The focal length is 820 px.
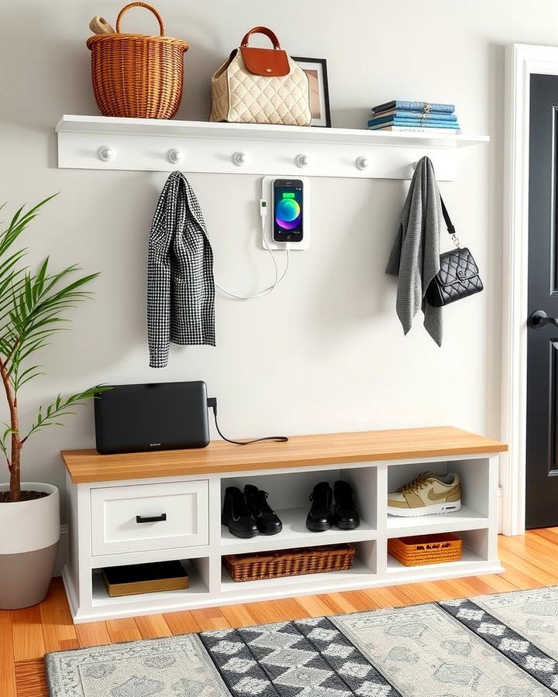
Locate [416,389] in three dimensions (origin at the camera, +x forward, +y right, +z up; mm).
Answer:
(3361, 561, -166)

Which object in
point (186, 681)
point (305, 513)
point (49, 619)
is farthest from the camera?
point (305, 513)

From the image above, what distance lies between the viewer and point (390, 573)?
2922 mm

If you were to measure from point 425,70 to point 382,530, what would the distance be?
180cm

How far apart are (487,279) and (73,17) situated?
1.88m

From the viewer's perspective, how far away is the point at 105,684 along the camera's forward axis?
217 cm

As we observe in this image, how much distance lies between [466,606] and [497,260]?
1.45 meters

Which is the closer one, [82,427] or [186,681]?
[186,681]

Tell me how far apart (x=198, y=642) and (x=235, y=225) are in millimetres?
1474

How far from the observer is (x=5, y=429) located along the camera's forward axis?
287 centimetres

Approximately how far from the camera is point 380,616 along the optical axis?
8.50 feet

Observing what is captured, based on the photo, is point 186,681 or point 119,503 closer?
point 186,681

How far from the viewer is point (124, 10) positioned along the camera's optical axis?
8.98ft

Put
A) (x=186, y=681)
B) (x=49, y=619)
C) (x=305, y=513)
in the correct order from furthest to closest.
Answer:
(x=305, y=513) > (x=49, y=619) > (x=186, y=681)

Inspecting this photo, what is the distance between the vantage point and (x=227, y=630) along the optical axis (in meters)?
2.50

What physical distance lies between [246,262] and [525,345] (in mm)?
1254

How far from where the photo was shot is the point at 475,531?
3121mm

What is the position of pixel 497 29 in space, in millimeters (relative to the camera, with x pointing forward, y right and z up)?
(3350, 886, 1298)

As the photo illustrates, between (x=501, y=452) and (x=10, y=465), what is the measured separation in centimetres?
181

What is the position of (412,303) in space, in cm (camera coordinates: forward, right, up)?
(311, 50, 17)

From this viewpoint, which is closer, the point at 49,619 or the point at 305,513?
the point at 49,619

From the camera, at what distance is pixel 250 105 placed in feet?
9.34

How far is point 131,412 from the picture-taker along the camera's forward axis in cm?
286
